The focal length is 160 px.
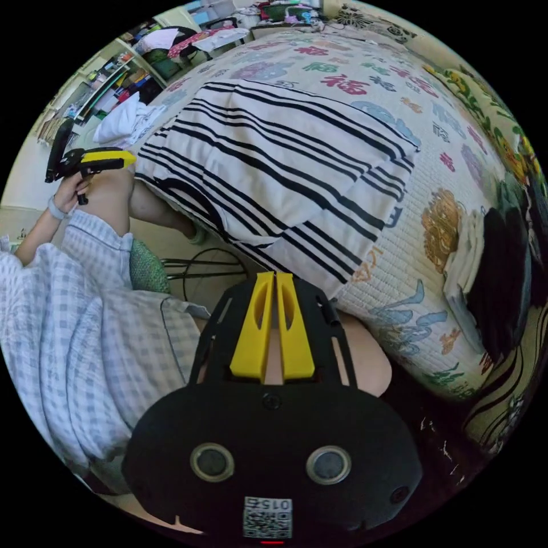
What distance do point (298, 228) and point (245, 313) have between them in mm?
135

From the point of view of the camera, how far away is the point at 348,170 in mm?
164

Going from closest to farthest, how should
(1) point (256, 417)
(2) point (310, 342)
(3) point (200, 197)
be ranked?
1. (1) point (256, 417)
2. (2) point (310, 342)
3. (3) point (200, 197)

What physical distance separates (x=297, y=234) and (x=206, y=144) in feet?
0.717

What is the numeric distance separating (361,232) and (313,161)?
0.109m

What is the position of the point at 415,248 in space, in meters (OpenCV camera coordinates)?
(0.175, -0.037, 0.152)

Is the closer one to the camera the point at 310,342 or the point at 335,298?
the point at 310,342

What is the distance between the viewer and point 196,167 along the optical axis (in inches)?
8.04

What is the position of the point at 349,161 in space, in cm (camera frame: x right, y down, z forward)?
(9.7, -15.2, 16.3)

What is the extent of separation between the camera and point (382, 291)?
16.9 cm

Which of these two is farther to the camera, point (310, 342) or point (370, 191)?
point (370, 191)

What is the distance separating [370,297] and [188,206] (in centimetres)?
31.6

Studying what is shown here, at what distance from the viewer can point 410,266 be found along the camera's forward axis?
0.506 ft

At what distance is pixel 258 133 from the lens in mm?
182

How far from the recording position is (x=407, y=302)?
0.521ft

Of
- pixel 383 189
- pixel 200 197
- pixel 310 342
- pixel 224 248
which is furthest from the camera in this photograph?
pixel 224 248

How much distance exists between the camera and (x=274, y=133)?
0.585 feet

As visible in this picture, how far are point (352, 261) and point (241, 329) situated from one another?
15.1cm

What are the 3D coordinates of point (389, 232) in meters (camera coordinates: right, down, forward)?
(0.137, -0.055, 0.158)

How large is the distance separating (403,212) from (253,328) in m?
0.217

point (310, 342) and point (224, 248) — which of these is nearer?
point (310, 342)

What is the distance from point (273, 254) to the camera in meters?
0.212

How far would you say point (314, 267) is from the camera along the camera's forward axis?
0.192 metres
